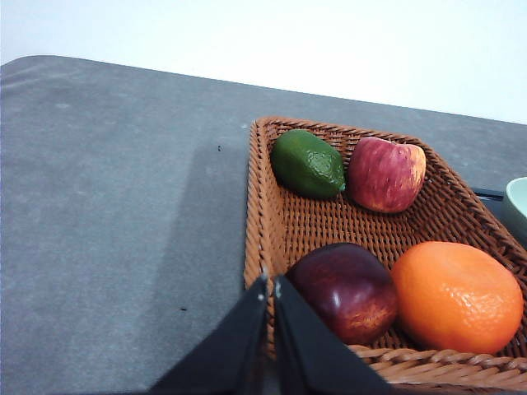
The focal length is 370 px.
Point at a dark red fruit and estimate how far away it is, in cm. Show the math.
Location: (345, 290)
Edge pixels: (315, 249), (385, 331)
Apparent size = sqrt((385 - 315)^2 + (331 - 249)^2) = 108 px
Real size: about 5.9 cm
Distance = focal length * real size / apparent size = 370 * 5.9 / 108 = 20.2 cm
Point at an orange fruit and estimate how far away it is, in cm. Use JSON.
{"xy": [457, 295], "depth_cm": 21.0}
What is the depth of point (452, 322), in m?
0.208
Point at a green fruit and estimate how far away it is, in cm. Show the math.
Location: (308, 164)
Edge pixels: (273, 144), (344, 189)
Apparent size = sqrt((344 - 273)^2 + (189 - 144)^2) = 84 px
Real size: about 8.2 cm
Distance = focal length * real size / apparent size = 370 * 8.2 / 84 = 36.1 cm
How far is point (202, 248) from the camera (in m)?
0.309
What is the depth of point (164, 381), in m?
0.071
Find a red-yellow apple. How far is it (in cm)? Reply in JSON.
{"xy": [387, 174], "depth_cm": 33.4}
